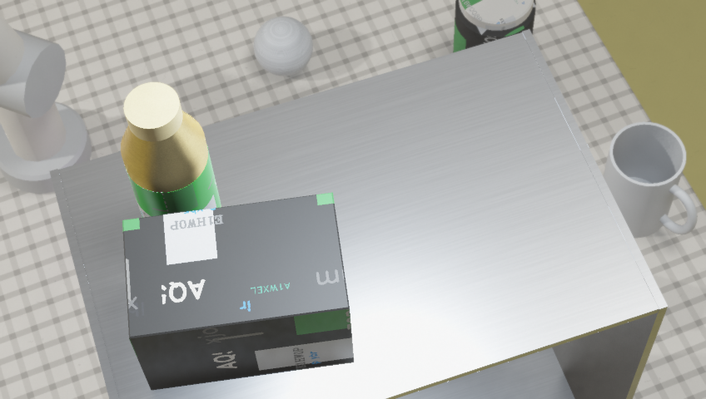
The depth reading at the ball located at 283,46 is 1.52 meters.
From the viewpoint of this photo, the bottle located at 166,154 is 0.76 meters away.
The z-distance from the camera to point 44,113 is 1.40 meters.
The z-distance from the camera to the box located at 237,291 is 0.75 meters.
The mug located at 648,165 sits 1.46 meters from the camera.
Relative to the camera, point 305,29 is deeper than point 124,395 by 0.74 meters.
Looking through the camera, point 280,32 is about 1.52 meters away.
